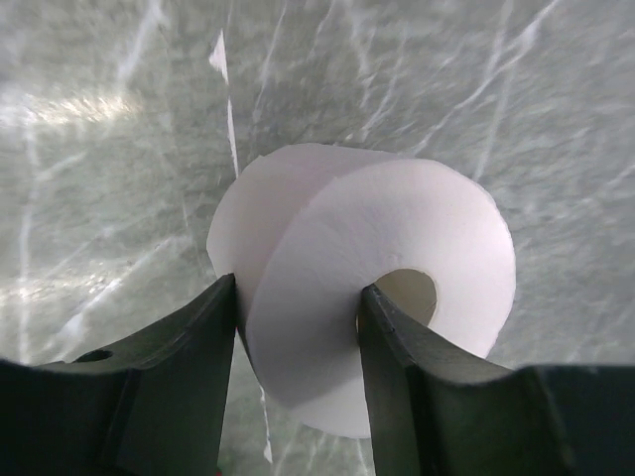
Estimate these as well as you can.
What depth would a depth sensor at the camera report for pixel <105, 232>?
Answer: 23.4 centimetres.
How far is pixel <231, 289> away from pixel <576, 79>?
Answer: 34.4 centimetres.
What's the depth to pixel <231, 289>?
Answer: 12.9 centimetres.
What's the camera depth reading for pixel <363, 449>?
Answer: 35.9 centimetres.
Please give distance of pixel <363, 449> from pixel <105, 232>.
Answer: 29.1 centimetres.
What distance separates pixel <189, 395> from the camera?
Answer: 8.4 centimetres.
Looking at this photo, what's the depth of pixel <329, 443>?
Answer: 34.2 centimetres.
